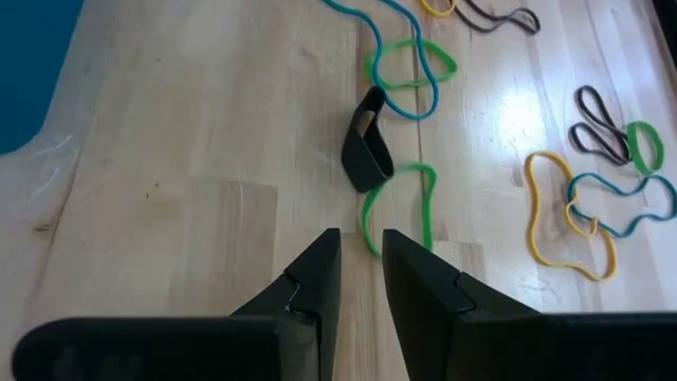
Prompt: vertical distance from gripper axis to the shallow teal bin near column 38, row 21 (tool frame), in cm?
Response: up: 7.2 cm

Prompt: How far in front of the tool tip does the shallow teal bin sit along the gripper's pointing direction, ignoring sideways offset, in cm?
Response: around 7.4 cm

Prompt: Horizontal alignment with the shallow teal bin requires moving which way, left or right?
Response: left

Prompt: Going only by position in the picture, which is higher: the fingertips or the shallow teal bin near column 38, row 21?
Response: the shallow teal bin near column 38, row 21

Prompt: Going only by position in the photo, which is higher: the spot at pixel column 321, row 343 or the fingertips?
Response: the fingertips

